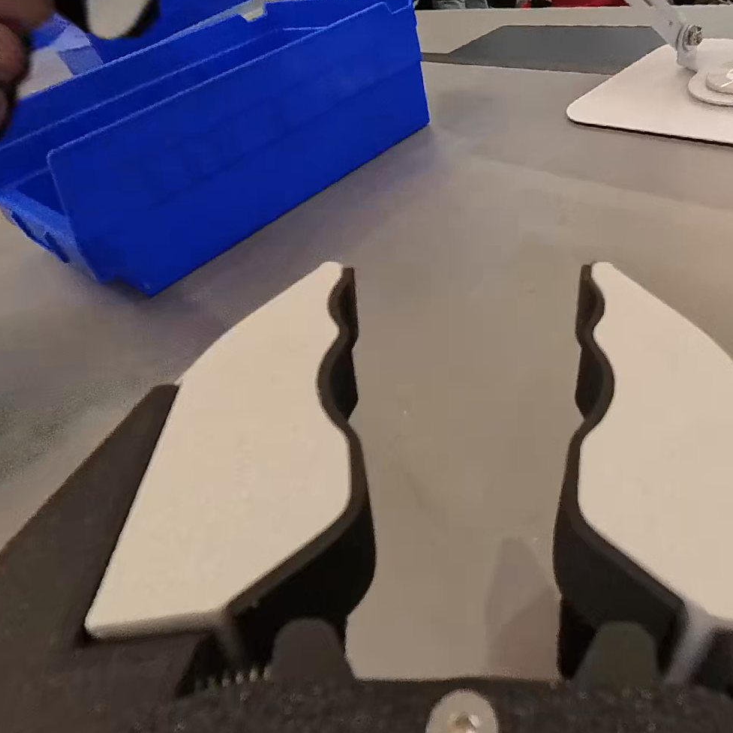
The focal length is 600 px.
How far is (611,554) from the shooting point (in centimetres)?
6.6

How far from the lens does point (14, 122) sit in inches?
19.67

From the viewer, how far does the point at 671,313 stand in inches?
3.90

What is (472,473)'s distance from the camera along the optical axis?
0.727ft

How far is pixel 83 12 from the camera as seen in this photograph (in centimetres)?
24.4

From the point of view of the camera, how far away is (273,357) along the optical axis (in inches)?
3.97

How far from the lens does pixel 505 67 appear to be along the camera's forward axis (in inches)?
21.56

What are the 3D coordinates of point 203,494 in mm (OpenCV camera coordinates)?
(-18, 15, 80)

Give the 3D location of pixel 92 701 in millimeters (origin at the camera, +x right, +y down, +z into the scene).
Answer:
(-23, 29, 63)

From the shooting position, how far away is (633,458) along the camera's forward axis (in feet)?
0.25

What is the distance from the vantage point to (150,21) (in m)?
0.24
